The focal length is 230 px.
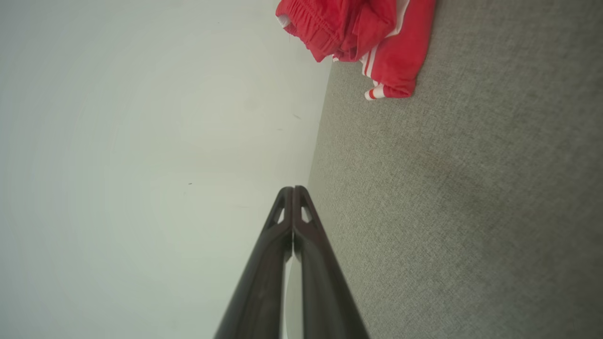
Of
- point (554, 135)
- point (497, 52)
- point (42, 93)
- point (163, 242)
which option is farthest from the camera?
point (163, 242)

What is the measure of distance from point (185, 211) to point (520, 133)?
595mm

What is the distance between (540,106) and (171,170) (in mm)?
568

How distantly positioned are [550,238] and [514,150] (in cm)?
4.1

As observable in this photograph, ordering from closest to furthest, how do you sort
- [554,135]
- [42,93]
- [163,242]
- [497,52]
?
[554,135] → [497,52] → [42,93] → [163,242]

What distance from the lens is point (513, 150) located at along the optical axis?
107 mm

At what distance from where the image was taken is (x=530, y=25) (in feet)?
0.334

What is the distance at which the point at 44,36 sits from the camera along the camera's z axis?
0.383 metres

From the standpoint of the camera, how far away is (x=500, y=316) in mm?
107

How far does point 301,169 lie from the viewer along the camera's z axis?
54.9 cm

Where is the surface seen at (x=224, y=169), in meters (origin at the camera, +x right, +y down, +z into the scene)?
(-0.169, 0.002, 0.519)

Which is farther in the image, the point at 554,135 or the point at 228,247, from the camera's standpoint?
the point at 228,247

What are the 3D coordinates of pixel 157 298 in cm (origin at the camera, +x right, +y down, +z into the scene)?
(-41.4, 37.7, 66.1)

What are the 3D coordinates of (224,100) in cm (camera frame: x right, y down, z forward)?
(-15.5, -14.2, 47.7)

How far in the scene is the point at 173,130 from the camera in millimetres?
483

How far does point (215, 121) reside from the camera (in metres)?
0.489

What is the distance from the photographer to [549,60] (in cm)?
9.5

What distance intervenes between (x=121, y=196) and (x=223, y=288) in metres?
0.386

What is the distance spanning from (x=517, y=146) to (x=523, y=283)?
0.207ft

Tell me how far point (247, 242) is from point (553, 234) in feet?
2.000

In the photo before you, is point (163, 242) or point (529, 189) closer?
point (529, 189)

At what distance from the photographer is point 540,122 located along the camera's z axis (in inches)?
3.82

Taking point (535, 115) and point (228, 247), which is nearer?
point (535, 115)
